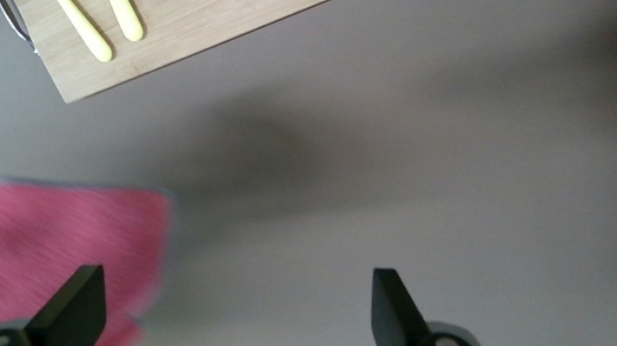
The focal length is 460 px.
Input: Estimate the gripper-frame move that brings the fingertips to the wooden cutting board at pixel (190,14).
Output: Left by 2 inches, then up by 5 inches, then forward by 11 inches
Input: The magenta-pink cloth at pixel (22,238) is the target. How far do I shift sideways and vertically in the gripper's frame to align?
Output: Left by 5 inches, then down by 1 inch
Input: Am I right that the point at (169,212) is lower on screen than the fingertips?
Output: No
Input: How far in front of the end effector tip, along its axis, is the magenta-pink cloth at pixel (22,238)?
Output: About 4 inches
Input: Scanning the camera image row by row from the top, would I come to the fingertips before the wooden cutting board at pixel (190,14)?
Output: No
